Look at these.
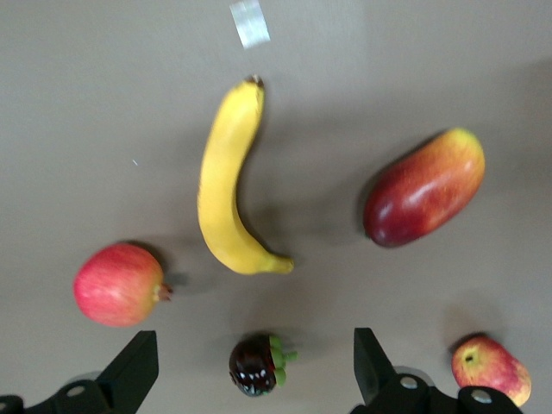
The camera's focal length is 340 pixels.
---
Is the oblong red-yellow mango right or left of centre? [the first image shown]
Right
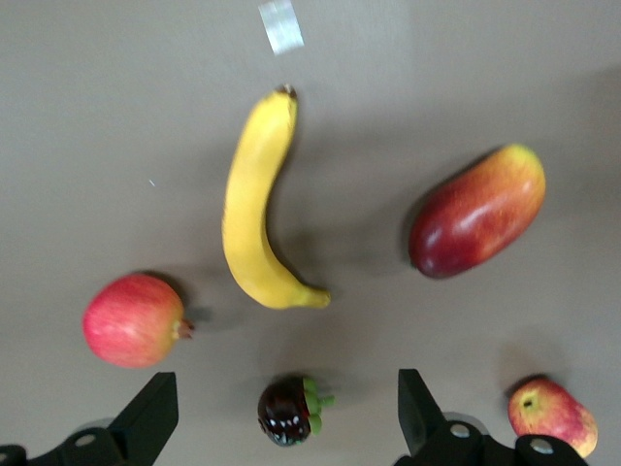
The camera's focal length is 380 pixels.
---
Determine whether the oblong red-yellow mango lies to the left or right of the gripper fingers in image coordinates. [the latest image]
Right
